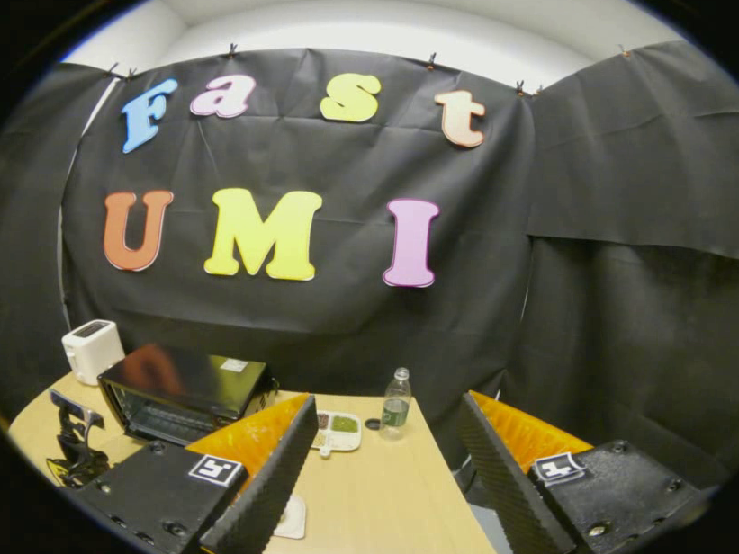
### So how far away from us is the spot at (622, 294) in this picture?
About 522 mm.

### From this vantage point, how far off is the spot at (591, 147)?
About 619 mm.

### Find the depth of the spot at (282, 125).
About 818 mm.

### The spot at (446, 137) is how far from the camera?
About 901 mm.

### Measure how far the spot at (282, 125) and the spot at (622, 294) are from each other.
About 1160 mm.

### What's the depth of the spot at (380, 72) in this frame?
About 855 mm.

